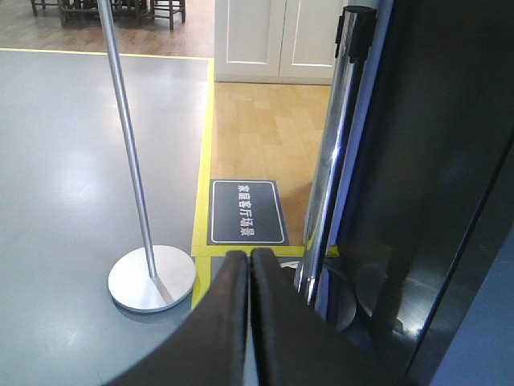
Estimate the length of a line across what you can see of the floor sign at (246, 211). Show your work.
Actual size ~ 29.3 cm
Opposite edges: (211, 211), (281, 212)
Size in the image = sqrt((281 - 211)**2 + (212 - 211)**2) = 70 px
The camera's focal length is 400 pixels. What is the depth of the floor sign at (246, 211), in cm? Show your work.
Depth = focal length * actual size / size in the image = 400 * 29.3 / 70 = 167.4 cm
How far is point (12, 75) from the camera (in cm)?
292.9
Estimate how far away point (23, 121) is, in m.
2.29
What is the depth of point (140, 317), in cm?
118.8
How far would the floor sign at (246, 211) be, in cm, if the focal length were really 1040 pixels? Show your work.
Depth = focal length * actual size / size in the image = 1040 * 29.3 / 70 = 435.3 cm
